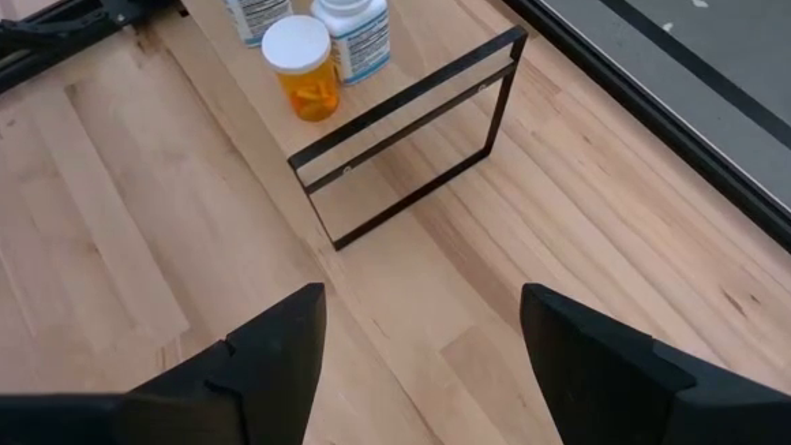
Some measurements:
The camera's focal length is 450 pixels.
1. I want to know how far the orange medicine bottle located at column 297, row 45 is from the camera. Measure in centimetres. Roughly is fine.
29 cm.
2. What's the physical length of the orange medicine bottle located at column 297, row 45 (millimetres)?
73 mm.
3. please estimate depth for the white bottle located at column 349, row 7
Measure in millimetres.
292 mm.
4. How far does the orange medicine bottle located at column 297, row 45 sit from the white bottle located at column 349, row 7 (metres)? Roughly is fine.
0.04 m.
